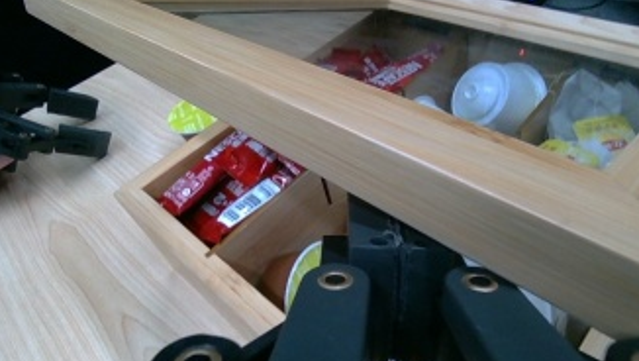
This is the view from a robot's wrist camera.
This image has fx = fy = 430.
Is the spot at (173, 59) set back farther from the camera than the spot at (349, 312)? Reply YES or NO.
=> YES.
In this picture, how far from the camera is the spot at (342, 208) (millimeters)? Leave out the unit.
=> 247
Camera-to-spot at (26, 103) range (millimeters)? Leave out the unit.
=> 406
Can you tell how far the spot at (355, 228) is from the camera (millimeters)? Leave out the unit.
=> 86
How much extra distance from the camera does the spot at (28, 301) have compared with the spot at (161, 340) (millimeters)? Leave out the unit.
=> 43
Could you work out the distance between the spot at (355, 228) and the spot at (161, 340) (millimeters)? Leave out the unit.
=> 210
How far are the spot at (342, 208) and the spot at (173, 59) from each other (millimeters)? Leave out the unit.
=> 132
